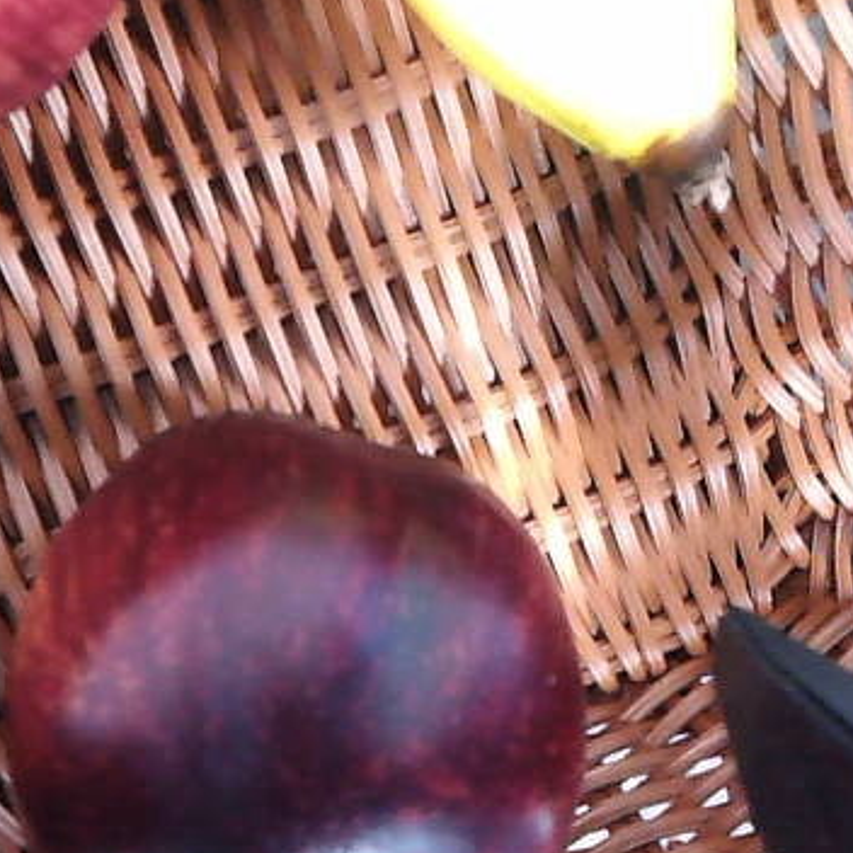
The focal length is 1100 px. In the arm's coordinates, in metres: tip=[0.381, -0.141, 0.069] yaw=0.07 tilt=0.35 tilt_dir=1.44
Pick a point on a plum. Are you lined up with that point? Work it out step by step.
Plum: pixel (294, 699)
Going straight down, the gripper lands at: (366, 646)
Error right in the image: about -0.009 m
Error up in the image: about 0.004 m
Image right, in the arm's axes = (cos(yaw), sin(yaw)) = (cos(0.07), sin(0.07)) = (0.998, 0.070)
Image up, in the arm's axes = (-sin(yaw), cos(yaw)) = (-0.070, 0.998)
Move = error right * image right + error up * image up = -0.009 * (0.998, 0.070) + 0.004 * (-0.070, 0.998) = (-0.009, 0.003) m
New position = tip + move = (0.381, -0.141) + (-0.009, 0.003) = (0.372, -0.138) m
Length of the move = sqrt((-0.009)^2 + 0.003^2) = 0.009 m
Lined up (within 0.02 m)? 0.009 < 0.02, so yes
